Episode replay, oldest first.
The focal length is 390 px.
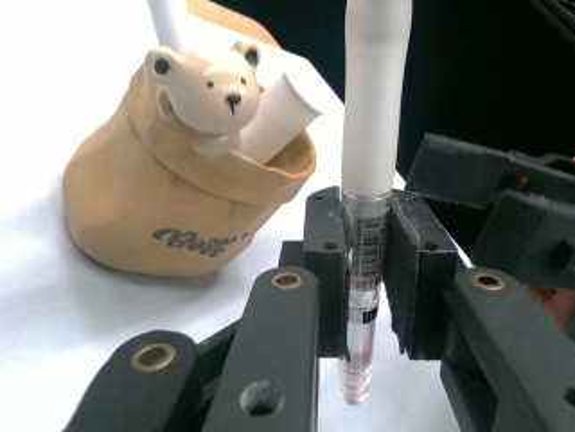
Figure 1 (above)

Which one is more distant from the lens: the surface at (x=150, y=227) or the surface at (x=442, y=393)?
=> The surface at (x=442, y=393).
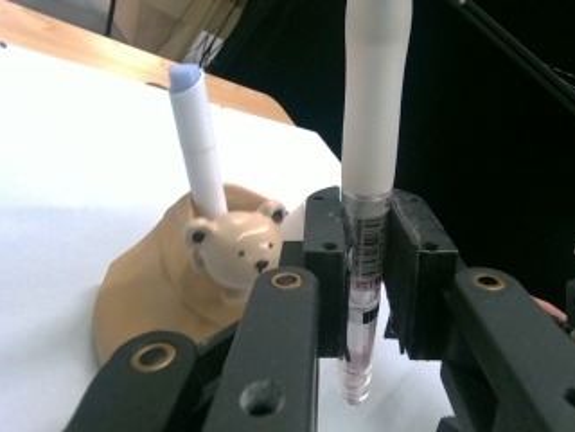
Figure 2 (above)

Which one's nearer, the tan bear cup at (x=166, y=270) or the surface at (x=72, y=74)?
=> The tan bear cup at (x=166, y=270).
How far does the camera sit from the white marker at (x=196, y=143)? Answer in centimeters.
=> Approx. 14.3 cm.
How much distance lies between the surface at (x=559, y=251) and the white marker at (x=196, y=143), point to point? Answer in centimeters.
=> Approx. 111.1 cm.
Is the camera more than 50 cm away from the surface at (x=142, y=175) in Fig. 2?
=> No.
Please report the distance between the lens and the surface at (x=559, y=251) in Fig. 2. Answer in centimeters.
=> Approx. 95.8 cm.
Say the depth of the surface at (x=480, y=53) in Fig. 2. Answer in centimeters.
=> Approx. 102.1 cm.
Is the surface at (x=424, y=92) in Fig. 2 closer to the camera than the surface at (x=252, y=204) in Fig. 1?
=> No.
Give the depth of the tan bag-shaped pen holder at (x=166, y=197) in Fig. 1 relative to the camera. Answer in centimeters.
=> Approx. 14.3 cm.
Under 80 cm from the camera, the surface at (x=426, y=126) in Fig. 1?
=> No.
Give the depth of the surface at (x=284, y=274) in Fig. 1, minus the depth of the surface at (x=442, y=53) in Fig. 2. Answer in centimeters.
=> -100.3 cm.
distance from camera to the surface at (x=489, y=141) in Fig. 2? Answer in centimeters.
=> Approx. 103.5 cm.
